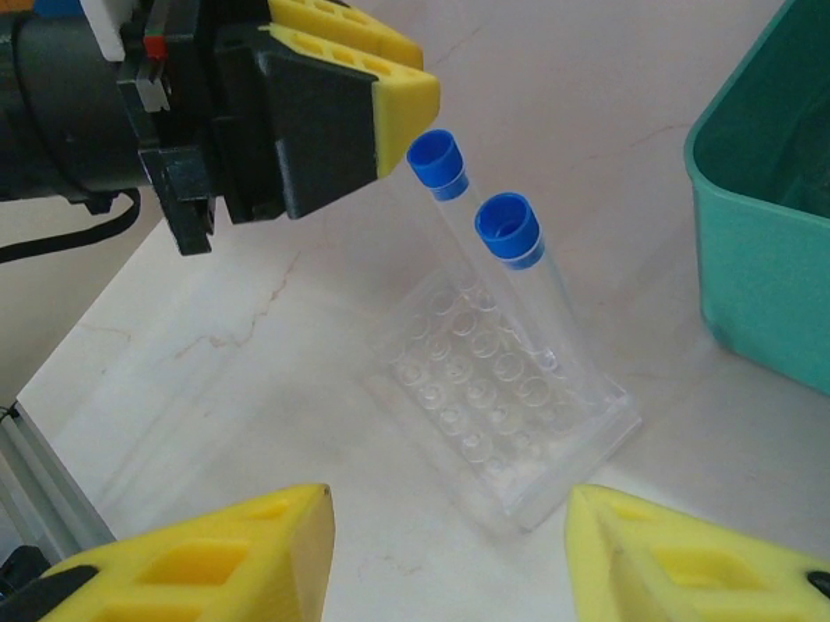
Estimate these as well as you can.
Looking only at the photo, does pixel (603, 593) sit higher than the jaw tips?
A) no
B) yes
A) no
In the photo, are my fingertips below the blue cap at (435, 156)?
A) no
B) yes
B) yes
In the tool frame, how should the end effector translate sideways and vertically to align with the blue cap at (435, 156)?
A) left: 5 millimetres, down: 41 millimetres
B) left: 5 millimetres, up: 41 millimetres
B) left: 5 millimetres, up: 41 millimetres
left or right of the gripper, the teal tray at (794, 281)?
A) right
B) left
A) right
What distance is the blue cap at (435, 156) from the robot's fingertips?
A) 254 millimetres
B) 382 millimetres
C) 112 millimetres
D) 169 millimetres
C) 112 millimetres
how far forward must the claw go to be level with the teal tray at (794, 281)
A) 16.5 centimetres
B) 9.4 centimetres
B) 9.4 centimetres
